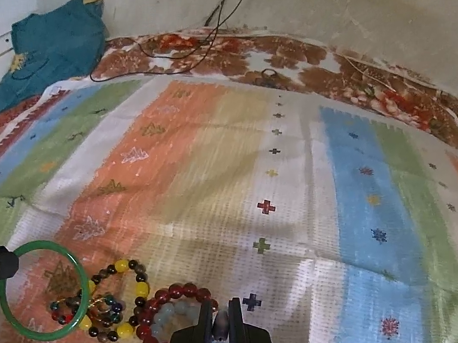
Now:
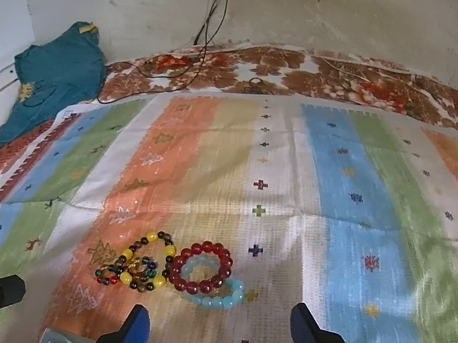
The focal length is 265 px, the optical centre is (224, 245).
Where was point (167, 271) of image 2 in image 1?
[136, 319]
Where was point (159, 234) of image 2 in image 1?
[130, 264]
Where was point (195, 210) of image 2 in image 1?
[179, 235]
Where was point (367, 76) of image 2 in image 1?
[393, 84]
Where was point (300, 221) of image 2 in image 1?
[313, 267]
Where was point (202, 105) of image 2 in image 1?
[204, 93]
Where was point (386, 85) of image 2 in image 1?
[412, 97]
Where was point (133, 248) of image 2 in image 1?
[97, 280]
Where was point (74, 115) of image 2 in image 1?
[62, 93]
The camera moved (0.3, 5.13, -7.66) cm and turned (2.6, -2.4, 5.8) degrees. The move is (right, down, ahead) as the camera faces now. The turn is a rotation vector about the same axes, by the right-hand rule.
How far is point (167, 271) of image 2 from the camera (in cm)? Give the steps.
In image 1: (136, 319)
Lens distortion: too large to triangulate
Depth by eye ≈ 28.7 cm
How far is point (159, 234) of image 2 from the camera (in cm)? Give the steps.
In image 1: (130, 264)
Lens distortion: small
Corrected for the turn = (130, 264) rotated by (-2.6, 2.4, -5.8) degrees = (145, 285)
Parallax in y = 285 − 234 = 51 px
Pixels from centre = 285 − 245 = 40 px
Depth = (focal length × move down − pixels from centre × move ahead) ÷ parallax = (265 × 5.13 − 40 × (-7.66)) ÷ 51 = (1359.45 − (-306.4)) ÷ 51 = 1665.85 ÷ 51 = 32.7 cm
